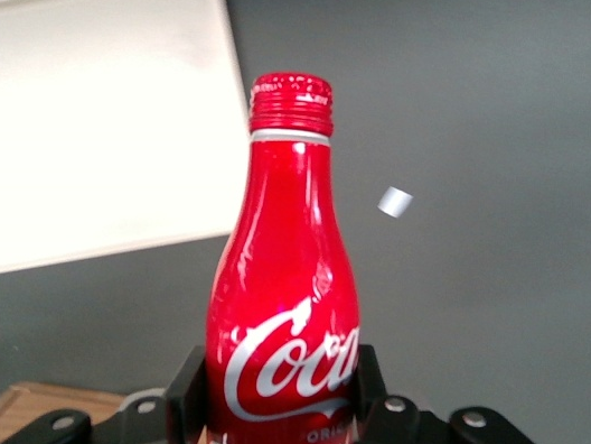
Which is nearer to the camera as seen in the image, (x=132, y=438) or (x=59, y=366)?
(x=132, y=438)

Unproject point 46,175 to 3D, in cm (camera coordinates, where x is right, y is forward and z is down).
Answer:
(-26.8, 46.6, -5.0)

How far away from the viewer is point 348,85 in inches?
17.29

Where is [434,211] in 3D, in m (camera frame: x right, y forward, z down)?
(0.156, 0.478, -0.012)

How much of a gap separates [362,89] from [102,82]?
26.4 cm

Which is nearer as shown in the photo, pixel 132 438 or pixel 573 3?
pixel 132 438

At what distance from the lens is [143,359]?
1.746 ft

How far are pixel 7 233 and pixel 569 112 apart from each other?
628 mm

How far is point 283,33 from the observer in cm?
42.5

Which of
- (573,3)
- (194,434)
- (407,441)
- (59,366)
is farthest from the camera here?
(59,366)

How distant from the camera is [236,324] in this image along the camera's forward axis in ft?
0.393

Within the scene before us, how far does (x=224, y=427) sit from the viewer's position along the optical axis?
126mm

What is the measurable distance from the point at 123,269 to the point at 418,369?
37.6 centimetres

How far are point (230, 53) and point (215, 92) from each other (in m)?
0.041

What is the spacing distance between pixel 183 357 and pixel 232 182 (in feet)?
0.751

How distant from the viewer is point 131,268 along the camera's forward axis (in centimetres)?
49.8

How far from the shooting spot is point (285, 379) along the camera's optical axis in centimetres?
11.8

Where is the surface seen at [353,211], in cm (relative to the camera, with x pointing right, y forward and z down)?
(6.4, 47.8, -1.2)

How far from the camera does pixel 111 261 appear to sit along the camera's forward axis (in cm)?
49.6

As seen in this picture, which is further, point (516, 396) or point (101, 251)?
point (516, 396)

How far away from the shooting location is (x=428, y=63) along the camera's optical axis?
1.420ft

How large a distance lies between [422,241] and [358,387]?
38.5cm

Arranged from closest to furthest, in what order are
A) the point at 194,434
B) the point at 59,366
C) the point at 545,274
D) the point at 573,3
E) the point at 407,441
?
the point at 407,441 → the point at 194,434 → the point at 573,3 → the point at 545,274 → the point at 59,366
